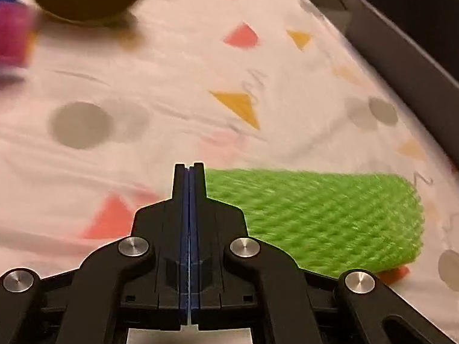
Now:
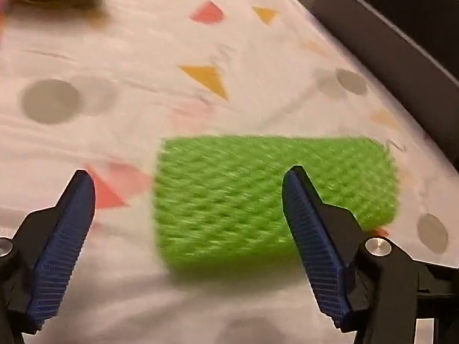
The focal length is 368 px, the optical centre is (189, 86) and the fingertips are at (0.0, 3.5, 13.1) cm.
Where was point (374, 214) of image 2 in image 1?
[397, 254]
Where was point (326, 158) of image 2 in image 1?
[353, 196]
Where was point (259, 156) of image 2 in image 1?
[287, 194]
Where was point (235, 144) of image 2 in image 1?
[264, 180]
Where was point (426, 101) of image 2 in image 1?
[455, 133]
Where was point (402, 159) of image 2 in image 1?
[428, 194]
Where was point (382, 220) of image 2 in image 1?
[404, 259]
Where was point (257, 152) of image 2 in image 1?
[285, 190]
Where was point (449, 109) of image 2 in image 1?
out of view
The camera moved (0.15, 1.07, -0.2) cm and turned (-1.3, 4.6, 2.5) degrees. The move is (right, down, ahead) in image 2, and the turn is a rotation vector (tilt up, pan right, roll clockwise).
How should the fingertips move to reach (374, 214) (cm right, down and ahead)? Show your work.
In image 1: (397, 254)
Lens distortion: too large to triangulate
Depth by eye ~ 14.5 cm
Right of the camera ~ 8.4 cm
Down from the camera ~ 5.9 cm
From the fingertips = (right, down, depth) - fingertips = (8.4, 5.9, 14.5) - (0.0, 3.5, 13.1) = (8.4, 2.4, 1.4) cm
If I closed now, would that point be between the fingertips? no
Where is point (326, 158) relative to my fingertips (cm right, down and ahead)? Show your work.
In image 1: (353, 196)
Lens distortion: too large to triangulate
Depth by eye ~ 15.5 cm
Right of the camera ~ 6.1 cm
Down from the camera ~ 3.2 cm
From the fingertips = (right, down, depth) - fingertips = (6.1, 3.2, 15.5) - (0.0, 3.5, 13.1) = (6.1, -0.3, 2.4) cm
If I closed now, would that point be between the fingertips? no
